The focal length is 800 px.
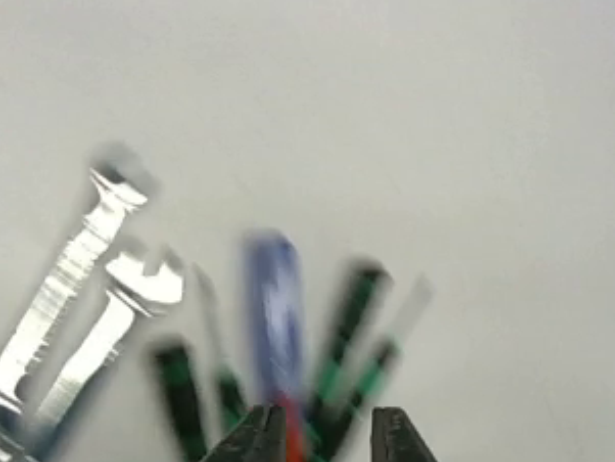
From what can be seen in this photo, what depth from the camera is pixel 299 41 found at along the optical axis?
442 mm

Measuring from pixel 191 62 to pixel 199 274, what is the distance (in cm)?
10.3

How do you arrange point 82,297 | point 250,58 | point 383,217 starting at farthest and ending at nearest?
point 383,217, point 250,58, point 82,297

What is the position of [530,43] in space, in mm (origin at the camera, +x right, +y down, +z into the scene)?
(152, -126, 553)

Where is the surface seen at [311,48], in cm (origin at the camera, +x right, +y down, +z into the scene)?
(0.3, -9.7, 44.7)

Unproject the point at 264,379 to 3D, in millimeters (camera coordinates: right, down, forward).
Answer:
(-21, 73, 390)

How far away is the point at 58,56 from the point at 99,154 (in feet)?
0.147

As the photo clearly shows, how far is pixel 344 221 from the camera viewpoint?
439mm

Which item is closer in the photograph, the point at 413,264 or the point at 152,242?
the point at 152,242

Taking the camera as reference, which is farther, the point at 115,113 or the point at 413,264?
the point at 413,264

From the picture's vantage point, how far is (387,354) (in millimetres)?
441

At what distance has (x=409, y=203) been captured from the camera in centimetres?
46.9

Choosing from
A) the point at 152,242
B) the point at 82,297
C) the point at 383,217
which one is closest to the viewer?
the point at 82,297

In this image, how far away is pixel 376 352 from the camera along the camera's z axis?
0.437 metres

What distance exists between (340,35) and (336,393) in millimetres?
198

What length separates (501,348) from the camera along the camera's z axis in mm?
493

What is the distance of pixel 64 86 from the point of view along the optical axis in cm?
36.6

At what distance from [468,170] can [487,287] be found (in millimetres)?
73

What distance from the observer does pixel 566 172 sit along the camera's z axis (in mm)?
555

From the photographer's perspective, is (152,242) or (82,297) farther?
(152,242)

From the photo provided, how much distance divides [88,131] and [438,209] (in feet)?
0.690

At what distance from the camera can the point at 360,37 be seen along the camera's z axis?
467 mm

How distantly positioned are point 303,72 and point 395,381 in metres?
0.175
